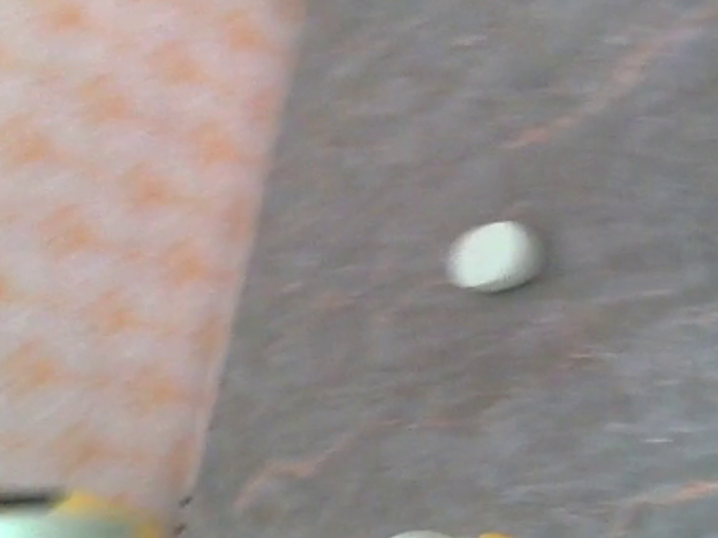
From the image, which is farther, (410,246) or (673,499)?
(410,246)

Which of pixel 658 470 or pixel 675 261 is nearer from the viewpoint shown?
pixel 658 470

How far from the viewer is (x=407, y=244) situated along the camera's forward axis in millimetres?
586

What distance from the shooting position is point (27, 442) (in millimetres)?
758

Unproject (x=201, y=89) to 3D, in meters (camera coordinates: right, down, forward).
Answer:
(-0.177, -0.203, 0.872)

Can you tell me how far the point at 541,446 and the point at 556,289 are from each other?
0.098 metres

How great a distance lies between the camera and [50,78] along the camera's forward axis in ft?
2.556

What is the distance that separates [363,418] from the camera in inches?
22.56

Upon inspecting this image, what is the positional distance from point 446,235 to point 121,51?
1.519 feet

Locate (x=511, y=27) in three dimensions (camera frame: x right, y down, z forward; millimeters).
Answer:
(115, -182, 555)

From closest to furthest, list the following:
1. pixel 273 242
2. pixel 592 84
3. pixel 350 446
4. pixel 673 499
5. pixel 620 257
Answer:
pixel 673 499
pixel 620 257
pixel 592 84
pixel 350 446
pixel 273 242

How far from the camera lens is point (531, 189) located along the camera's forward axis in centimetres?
49.3

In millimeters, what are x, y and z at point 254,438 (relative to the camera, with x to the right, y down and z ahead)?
(-96, 158, 691)

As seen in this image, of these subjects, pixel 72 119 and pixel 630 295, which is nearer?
pixel 630 295

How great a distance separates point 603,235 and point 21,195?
57.9 centimetres

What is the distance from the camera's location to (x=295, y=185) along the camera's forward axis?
752 millimetres

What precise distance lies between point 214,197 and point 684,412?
0.634 m

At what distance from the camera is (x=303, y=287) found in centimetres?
69.2

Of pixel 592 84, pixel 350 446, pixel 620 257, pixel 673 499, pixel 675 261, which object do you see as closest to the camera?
pixel 673 499

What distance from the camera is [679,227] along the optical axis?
0.396 m

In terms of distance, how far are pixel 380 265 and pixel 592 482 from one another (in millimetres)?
267

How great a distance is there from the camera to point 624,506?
37.8cm

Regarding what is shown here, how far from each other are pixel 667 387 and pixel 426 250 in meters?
0.233
